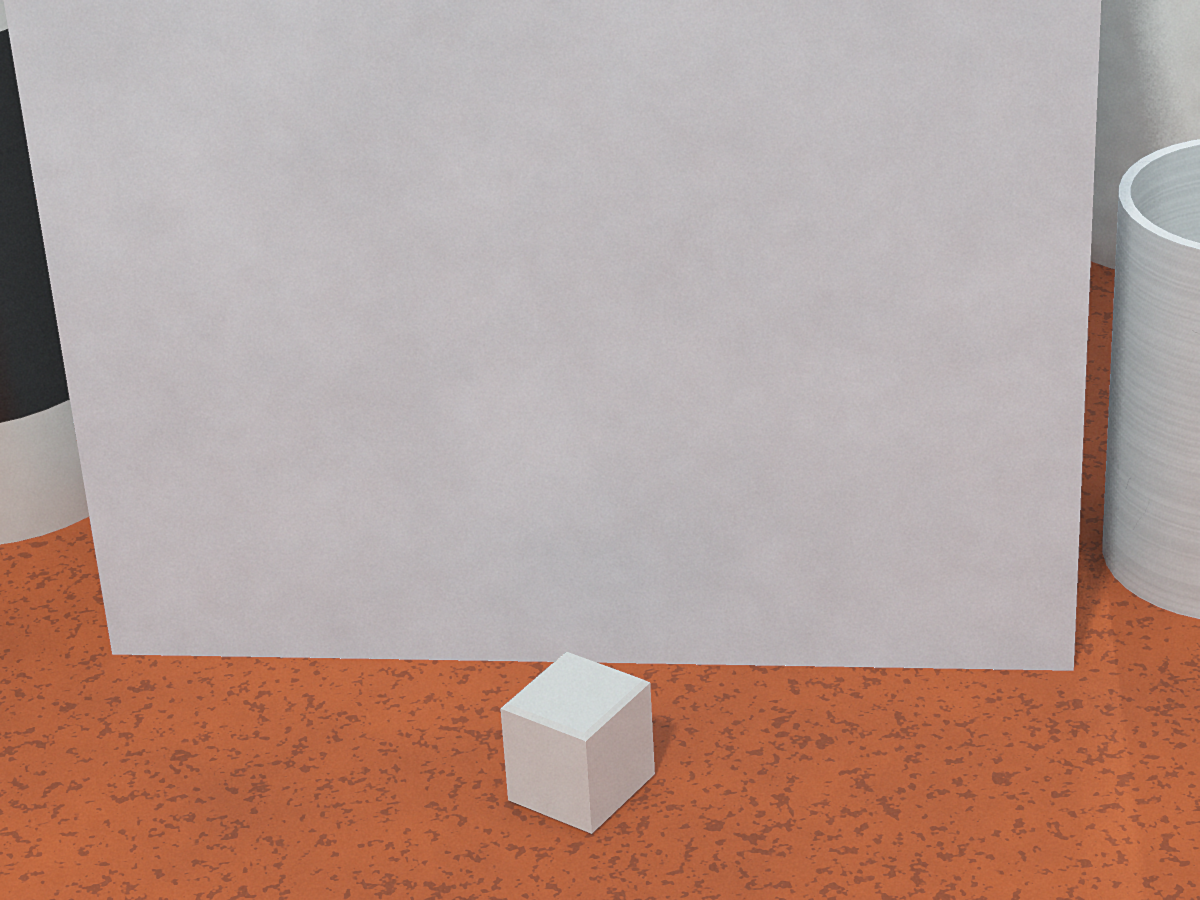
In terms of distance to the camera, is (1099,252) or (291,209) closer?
(291,209)

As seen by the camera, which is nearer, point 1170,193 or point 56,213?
point 56,213

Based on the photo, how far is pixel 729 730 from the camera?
2.524 ft

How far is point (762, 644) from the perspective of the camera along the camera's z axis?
789mm

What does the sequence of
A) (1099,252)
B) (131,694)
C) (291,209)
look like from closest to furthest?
(291,209) → (131,694) → (1099,252)

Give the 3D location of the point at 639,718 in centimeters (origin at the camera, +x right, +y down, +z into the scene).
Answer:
(1.0, 6.7, 73.9)

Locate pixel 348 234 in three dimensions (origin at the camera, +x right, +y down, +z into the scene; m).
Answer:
(-0.062, -0.053, 0.736)

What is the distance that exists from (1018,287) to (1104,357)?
20.5cm

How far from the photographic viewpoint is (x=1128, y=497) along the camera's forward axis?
0.801 m

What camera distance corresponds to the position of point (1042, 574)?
0.769 meters

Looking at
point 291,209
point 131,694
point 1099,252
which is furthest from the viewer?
point 1099,252

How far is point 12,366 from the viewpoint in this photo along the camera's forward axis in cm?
83.6

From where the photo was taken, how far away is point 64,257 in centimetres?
74.8

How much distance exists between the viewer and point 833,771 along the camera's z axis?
752 mm

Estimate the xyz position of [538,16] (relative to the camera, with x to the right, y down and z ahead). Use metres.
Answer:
(-0.015, -0.102, 0.701)

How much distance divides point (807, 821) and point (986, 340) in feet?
0.417

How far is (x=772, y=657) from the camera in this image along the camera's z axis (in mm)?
791

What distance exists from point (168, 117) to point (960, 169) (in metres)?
0.192

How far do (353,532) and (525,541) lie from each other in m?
0.046

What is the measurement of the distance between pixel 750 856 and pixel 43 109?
0.251 metres

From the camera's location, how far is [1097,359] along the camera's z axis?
36.29 inches

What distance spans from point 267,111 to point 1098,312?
0.332 metres
